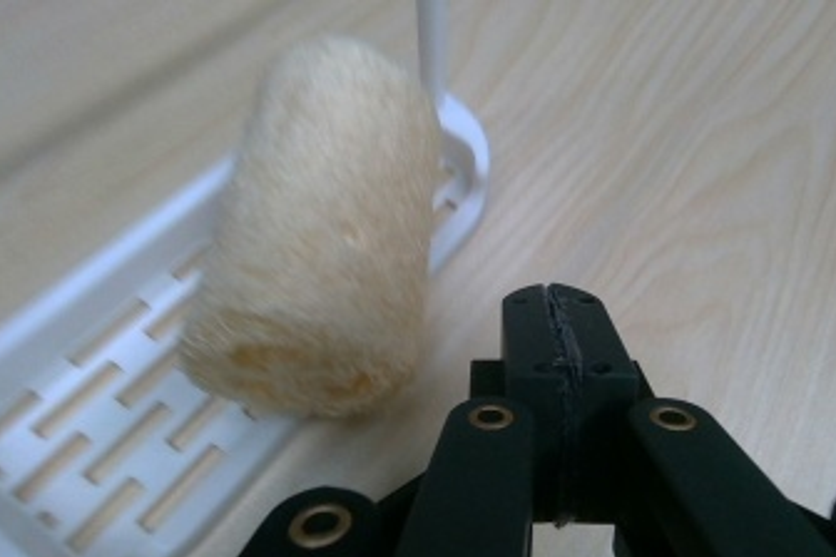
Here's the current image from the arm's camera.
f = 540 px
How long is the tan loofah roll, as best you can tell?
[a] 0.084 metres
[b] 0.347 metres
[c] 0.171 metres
a

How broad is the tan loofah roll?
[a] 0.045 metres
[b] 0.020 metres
a

